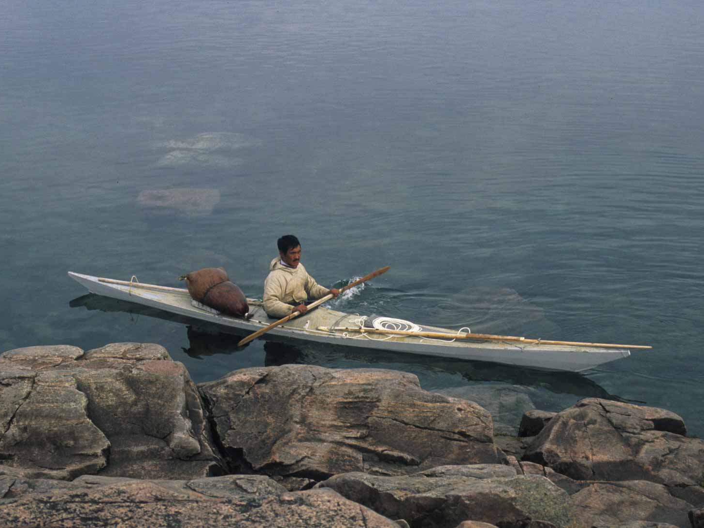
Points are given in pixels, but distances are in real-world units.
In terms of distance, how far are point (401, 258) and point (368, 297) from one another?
2.12m

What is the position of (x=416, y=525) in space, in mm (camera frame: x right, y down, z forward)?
(600, 2424, 6934)

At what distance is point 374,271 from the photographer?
16.2 meters

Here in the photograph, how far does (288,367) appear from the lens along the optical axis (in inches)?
383

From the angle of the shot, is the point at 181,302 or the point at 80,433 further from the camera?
the point at 181,302

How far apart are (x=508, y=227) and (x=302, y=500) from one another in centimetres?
1332

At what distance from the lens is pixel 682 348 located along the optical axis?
517 inches

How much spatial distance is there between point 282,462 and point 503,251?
401 inches

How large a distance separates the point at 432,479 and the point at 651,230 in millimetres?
12634

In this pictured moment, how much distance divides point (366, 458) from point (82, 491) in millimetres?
3381

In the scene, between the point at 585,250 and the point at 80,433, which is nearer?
the point at 80,433

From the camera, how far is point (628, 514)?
7.79 meters

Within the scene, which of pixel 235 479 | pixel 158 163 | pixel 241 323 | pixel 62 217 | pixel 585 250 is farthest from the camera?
pixel 158 163

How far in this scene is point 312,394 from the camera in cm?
916

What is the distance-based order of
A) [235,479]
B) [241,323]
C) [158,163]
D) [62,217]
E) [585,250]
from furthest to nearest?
[158,163]
[62,217]
[585,250]
[241,323]
[235,479]

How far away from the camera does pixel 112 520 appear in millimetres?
5690

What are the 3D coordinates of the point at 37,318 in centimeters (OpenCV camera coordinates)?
(-644, 112, 1528)

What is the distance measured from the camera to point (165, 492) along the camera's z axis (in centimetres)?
613

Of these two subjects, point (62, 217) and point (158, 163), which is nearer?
point (62, 217)

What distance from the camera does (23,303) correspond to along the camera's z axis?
1592 cm

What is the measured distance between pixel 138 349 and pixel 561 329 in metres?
7.95

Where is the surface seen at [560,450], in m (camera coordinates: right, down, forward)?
(2.48, 2.22, 8.91)

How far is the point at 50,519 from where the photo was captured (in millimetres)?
5655
